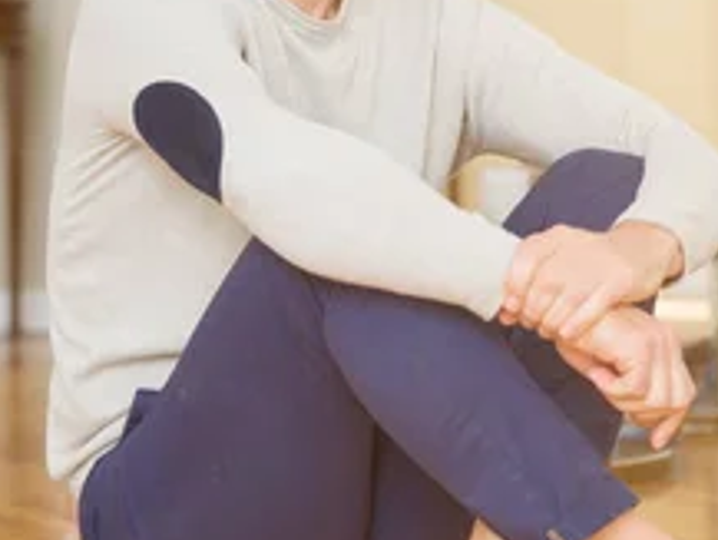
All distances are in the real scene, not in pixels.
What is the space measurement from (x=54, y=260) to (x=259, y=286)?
0.32m

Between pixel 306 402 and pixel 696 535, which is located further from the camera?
pixel 696 535

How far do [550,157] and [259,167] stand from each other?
1.63 ft

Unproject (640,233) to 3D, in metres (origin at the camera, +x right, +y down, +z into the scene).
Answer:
(0.23, -0.03, 1.80)

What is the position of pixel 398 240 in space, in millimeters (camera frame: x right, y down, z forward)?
(30, -23, 1650)

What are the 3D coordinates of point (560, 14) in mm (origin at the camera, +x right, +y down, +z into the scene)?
(704, -889, 7513)

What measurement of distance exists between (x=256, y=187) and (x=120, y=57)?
23 cm

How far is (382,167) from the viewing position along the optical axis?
1686mm

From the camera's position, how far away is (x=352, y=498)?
6.13 ft

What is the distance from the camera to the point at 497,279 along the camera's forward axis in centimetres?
165

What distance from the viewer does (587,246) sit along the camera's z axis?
1.70 m

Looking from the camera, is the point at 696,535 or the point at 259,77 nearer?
the point at 259,77

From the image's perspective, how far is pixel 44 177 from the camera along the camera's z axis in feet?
20.1

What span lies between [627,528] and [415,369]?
23 centimetres

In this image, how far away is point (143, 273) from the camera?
6.52 ft

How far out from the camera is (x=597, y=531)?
5.54 feet

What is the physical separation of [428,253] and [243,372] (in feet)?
0.71

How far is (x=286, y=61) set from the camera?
1.96 metres

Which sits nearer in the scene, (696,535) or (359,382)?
(359,382)

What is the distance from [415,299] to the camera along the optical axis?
1.69 meters

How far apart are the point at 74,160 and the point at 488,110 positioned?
40 cm
